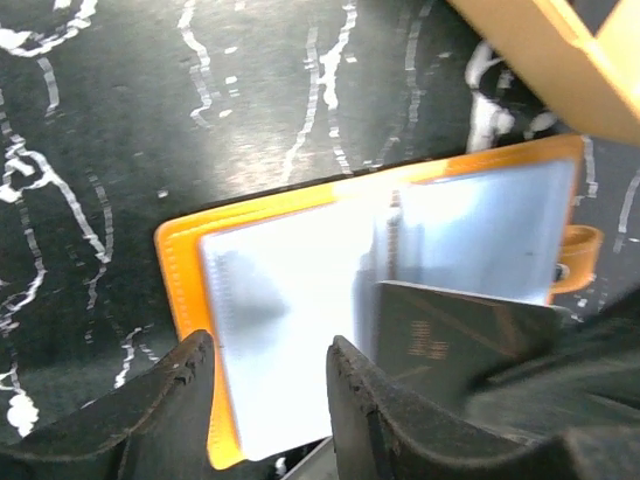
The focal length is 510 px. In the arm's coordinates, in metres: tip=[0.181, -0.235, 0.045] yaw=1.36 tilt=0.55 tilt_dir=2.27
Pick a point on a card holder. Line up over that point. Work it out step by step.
Card holder: pixel (279, 259)
Going straight down, the gripper lands at: (245, 311)
Gap right in the image ≈ 0.012 m
Gap up in the image ≈ 0.017 m
Image right, in the arm's axes = (cos(yaw), sin(yaw)) = (cos(1.36), sin(1.36)) = (0.209, 0.978)
Image up, in the arm's axes = (-sin(yaw), cos(yaw)) = (-0.978, 0.209)
Move = gap right · image right + gap up · image up = 0.012 · (0.209, 0.978) + 0.017 · (-0.978, 0.209) = (-0.014, 0.015) m
Target = tip + move = (0.181, -0.235) + (-0.014, 0.015) = (0.167, -0.220) m
Distance to move = √((-0.014)² + 0.015²) = 0.021 m
Lined up already (within 0.02 m)? 0.021 ≥ 0.02, so no
